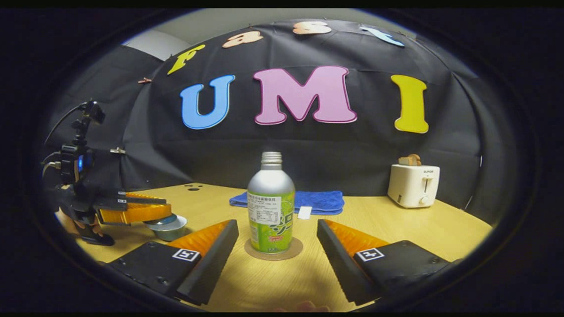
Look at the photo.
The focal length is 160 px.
Question: Give the range difference of pixel (x=182, y=153) relative to pixel (x=207, y=81).
Answer: 10cm.

Question: Could you figure out which of pixel (x=248, y=191) and pixel (x=324, y=113) is farther away?
Answer: Pixel (x=324, y=113).

Question: How do pixel (x=205, y=55) and pixel (x=199, y=234) compare, which is closer to the camera?
Answer: Pixel (x=199, y=234).

Question: Please estimate how far pixel (x=199, y=234) lies from pixel (x=205, y=55).
Answer: 92cm.

Question: Along the viewing direction, how far away is pixel (x=292, y=136)?
Answer: 58cm.

Question: Let me check the distance from pixel (x=207, y=81) to pixel (x=292, y=136).
Answer: 51cm.

